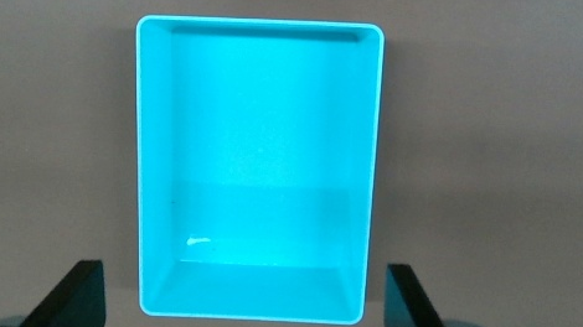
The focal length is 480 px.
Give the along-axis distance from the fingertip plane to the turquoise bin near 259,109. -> 39.8cm
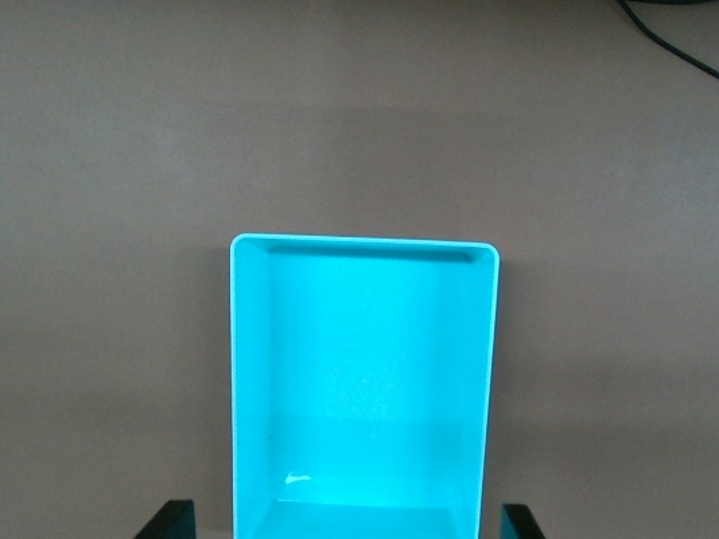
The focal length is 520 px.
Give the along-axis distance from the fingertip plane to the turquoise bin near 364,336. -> 39.8cm
